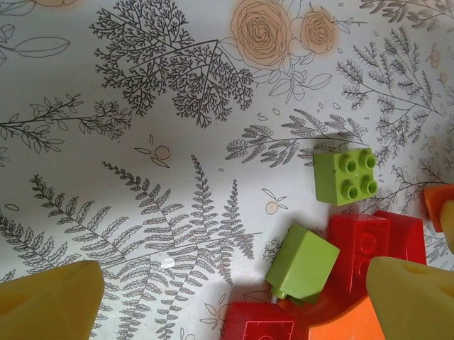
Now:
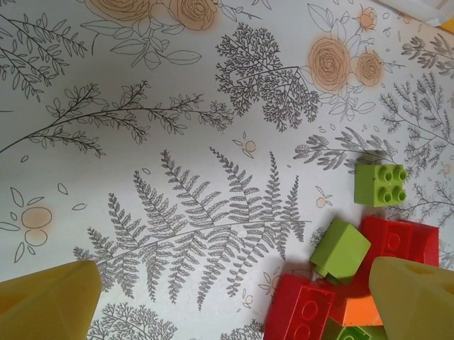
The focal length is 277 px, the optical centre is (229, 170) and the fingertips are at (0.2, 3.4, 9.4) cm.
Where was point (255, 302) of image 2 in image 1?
out of view
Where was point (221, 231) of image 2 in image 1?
[137, 265]
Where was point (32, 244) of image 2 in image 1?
out of view
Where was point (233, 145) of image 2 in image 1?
[137, 155]
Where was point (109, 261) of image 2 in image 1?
out of view
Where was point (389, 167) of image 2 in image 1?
[352, 154]
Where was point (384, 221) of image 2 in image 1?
[354, 220]
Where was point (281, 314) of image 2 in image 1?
out of view
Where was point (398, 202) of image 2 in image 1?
[368, 195]
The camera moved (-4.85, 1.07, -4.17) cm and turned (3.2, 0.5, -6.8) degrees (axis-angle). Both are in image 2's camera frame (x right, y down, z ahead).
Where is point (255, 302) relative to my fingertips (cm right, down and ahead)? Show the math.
Same point in image 1: out of view, so can't triangulate
Depth ≈ 19.1 cm
Right of the camera = (x - centre x) · depth / focal length = (255 - 229) · 19.1 / 277 = 1.8 cm
Down from the camera = (y - centre y) · depth / focal length = (302 - 170) · 19.1 / 277 = 9.1 cm
From the fingertips = (right, down, depth) - fingertips = (1.8, 9.1, 19.1) - (0.2, 3.4, 9.4) = (1.6, 5.7, 9.7) cm
Between the fingers? no
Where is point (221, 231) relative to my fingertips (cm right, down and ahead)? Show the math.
Same point in image 1: (137, 265)
Lens distortion: small
Without the rotation = (137, 265) rotated by (-3.2, -0.5, 6.8) degrees = (121, 271)
Disparity in x = 121 - 221 = -100 px
Pixels from centre = 121 - 229 = -108 px
Depth = (focal length · move right - pixels from centre · move ahead) / disparity = (277 · (-4.85) - (-108) · (-4.17)) / (-100) = (-1343.45 - 450.36) / (-100) = -1793.81 / (-100) = 17.9 cm
Right of the camera = (x - centre x) · depth / focal length = (221 - 229) · 17.9 / 277 = -0.5 cm
Down from the camera = (y - centre y) · depth / focal length = (231 - 170) · 17.9 / 277 = 3.9 cm
From the fingertips = (right, down, depth) - fingertips = (-0.5, 3.9, 17.9) - (0.2, 3.4, 9.4) = (-0.7, 0.5, 8.5) cm
Between the fingers? no
